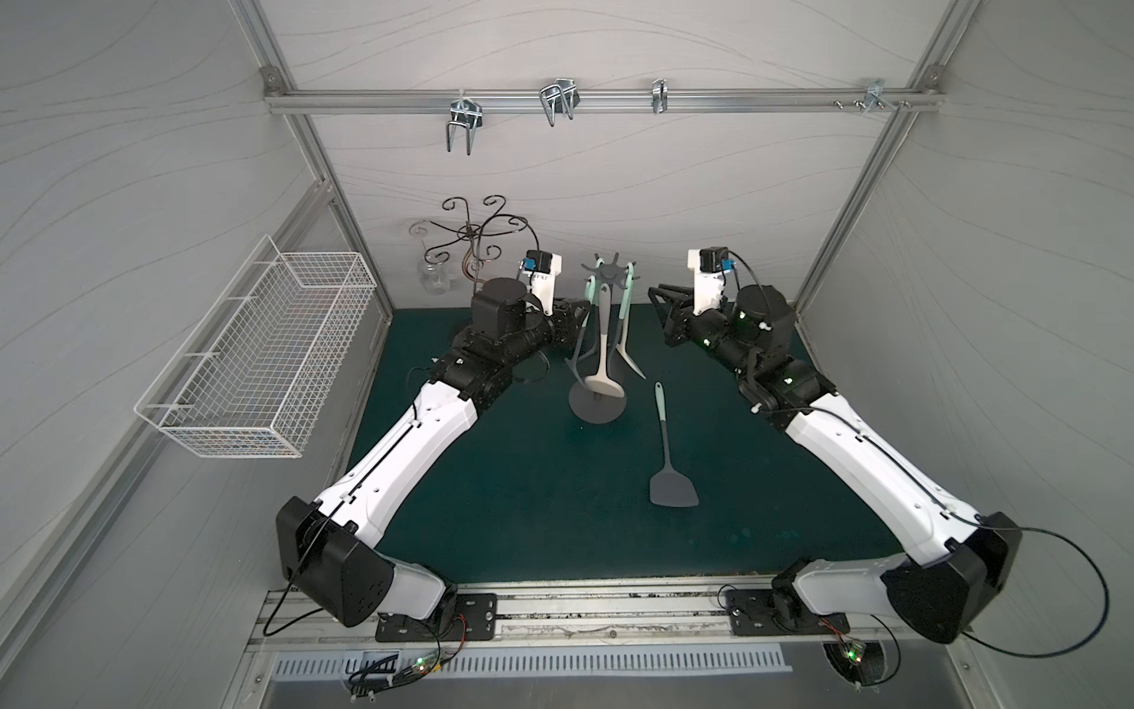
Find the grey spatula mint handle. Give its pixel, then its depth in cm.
(670, 488), 88.6 cm
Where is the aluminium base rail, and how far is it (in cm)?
(563, 612), 76.0 cm
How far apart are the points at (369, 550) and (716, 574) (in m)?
0.631
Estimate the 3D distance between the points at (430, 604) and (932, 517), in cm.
62.5
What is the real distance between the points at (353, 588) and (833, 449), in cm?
51.4
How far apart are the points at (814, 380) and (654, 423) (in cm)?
50.3
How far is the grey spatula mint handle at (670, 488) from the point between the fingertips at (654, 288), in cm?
43.4
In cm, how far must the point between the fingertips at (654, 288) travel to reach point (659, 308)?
4.2
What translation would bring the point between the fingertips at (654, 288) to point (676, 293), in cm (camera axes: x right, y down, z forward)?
2.2, 1.5, -5.7
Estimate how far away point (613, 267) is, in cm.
74.5
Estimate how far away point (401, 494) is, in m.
0.455
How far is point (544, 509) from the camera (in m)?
0.876
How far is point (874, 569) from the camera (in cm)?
52.1
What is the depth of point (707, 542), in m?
0.839
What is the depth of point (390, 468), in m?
0.448
